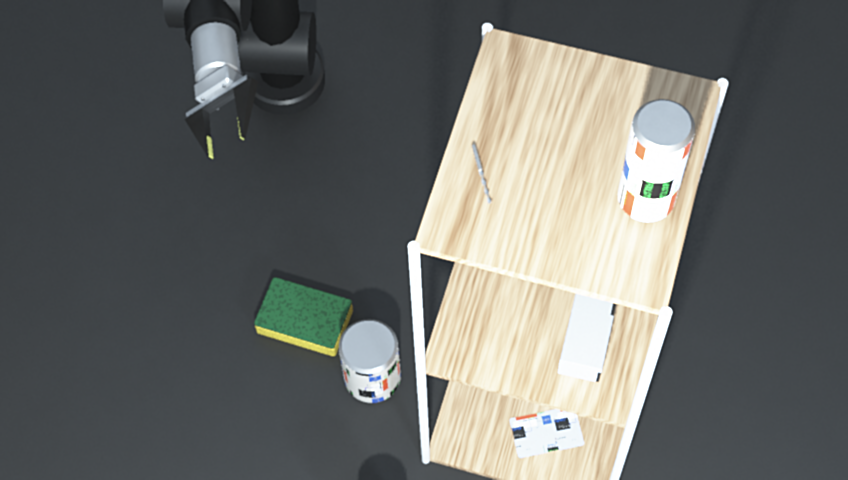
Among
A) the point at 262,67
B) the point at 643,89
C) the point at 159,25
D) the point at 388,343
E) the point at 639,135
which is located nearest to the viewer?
the point at 639,135

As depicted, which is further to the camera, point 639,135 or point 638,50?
point 638,50

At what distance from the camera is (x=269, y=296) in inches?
77.73

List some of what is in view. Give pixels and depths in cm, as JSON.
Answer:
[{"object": "card", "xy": [545, 432], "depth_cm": 190.3}, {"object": "can", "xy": [655, 159], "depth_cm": 125.5}]

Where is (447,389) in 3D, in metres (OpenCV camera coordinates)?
(0.031, 0.195, 1.933)

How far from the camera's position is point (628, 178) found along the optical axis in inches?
51.62

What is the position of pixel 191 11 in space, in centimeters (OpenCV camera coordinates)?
(-28.5, -28.0, 181.8)

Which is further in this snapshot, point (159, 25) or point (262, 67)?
point (159, 25)

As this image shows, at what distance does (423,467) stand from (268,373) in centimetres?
24.2

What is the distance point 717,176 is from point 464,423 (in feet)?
1.678

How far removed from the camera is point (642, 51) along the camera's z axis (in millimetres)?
2174

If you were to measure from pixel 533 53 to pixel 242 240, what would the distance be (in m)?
0.723

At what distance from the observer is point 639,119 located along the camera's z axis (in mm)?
1254

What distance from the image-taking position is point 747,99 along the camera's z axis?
2.134 meters

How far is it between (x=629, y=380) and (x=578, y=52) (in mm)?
381

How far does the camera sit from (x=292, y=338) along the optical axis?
6.418 feet

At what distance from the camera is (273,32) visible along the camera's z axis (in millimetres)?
2007

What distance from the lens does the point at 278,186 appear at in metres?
2.084
